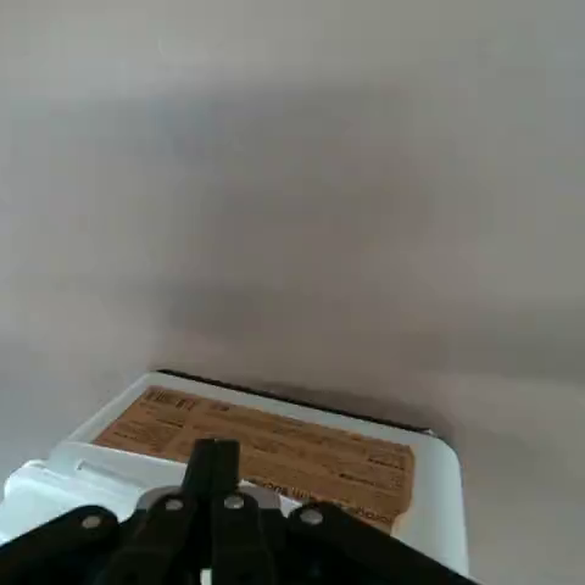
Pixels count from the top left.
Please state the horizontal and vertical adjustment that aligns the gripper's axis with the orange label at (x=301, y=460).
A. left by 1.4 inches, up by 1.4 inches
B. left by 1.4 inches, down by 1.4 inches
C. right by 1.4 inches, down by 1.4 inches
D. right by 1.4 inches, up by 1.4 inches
C.
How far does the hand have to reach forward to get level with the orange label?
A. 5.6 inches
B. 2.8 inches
B.
